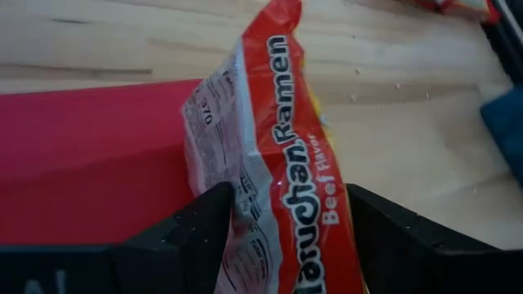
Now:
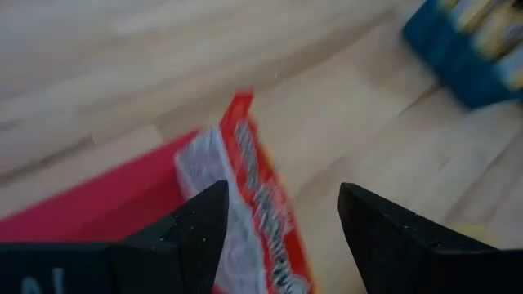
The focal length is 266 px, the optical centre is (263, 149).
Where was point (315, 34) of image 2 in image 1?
[398, 75]
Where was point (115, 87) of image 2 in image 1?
[194, 35]
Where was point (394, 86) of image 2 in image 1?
[465, 157]
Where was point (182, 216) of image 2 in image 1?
on the gripper
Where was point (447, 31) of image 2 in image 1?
out of view
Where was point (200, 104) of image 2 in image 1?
hidden
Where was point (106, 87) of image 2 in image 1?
[186, 31]
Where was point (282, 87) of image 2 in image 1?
[356, 109]
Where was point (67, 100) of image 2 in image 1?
[142, 24]
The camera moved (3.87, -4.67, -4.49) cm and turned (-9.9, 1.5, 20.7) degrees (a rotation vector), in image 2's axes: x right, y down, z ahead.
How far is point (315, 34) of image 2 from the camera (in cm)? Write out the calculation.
Match in image 1: (398, 75)
Lens distortion: small
Without the rotation = (398, 75) rotated by (9.9, -1.5, -20.7) degrees = (354, -22)
Disparity in y = -22 − 34 = -56 px
Pixels from centre = -22 − 149 = -171 px
Depth = (focal length × move down − pixels from centre × move ahead) ÷ disparity = (266 × (-4.67) − (-171) × (-4.49)) ÷ (-56) = (-1242.22 − 767.79) ÷ (-56) = -2010.01 ÷ (-56) = 35.9 cm
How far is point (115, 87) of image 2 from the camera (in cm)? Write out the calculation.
Match in image 1: (194, 35)
Lens distortion: small
Without the rotation = (194, 35) rotated by (9.9, -1.5, -20.7) degrees = (132, 13)
Disparity in y = 13 − 87 = -74 px
Pixels from centre = 13 − 149 = -136 px
Depth = (focal length × move down − pixels from centre × move ahead) ÷ disparity = (266 × (-4.67) − (-136) × (-4.49)) ÷ (-74) = (-1242.22 − 610.64) ÷ (-74) = -1852.86 ÷ (-74) = 25.0 cm
